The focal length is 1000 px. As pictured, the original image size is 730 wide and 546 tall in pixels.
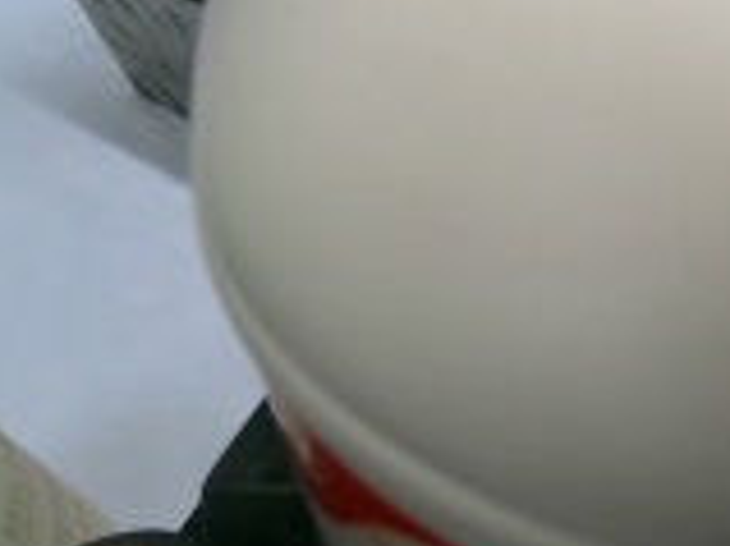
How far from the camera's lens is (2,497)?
0.231 metres

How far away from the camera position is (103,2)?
1.129 feet

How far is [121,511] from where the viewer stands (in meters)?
0.294

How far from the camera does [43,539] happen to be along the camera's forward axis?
24.2 centimetres

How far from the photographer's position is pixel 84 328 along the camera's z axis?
33.5 cm

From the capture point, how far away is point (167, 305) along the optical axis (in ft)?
1.091

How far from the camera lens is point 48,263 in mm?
355

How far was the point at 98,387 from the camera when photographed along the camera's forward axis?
32.0 centimetres
